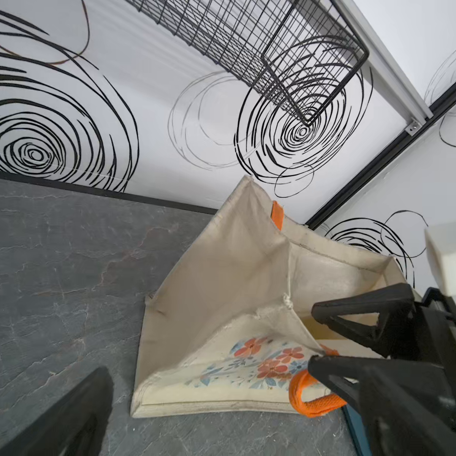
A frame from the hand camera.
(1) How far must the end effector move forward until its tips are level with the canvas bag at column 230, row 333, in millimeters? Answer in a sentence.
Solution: In the gripper's forward direction, the gap from the tips to the canvas bag at column 230, row 333 measures 96 millimeters.
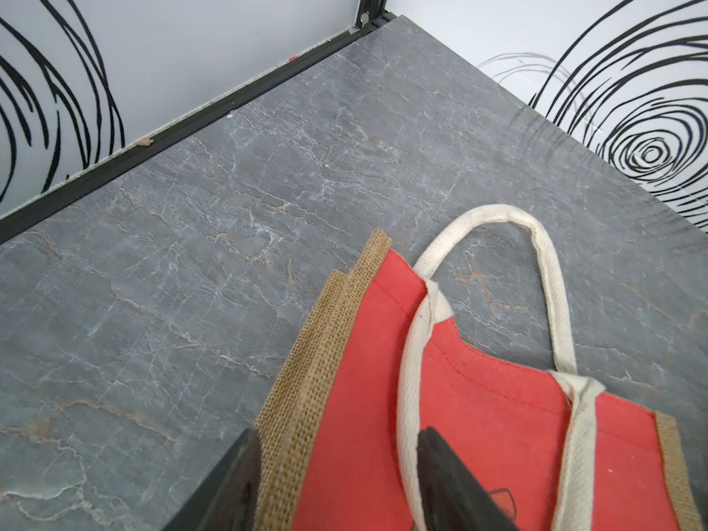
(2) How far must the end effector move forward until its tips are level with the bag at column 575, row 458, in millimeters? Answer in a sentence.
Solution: In the gripper's forward direction, the gap from the tips to the bag at column 575, row 458 measures 62 millimeters.
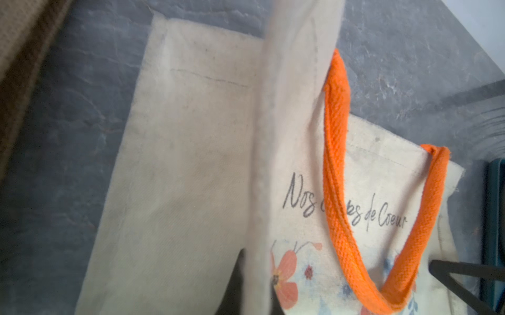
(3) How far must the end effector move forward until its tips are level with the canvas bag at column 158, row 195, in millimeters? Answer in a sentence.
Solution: In the gripper's forward direction, the gap from the tips to the canvas bag at column 158, row 195 measures 25 millimeters.
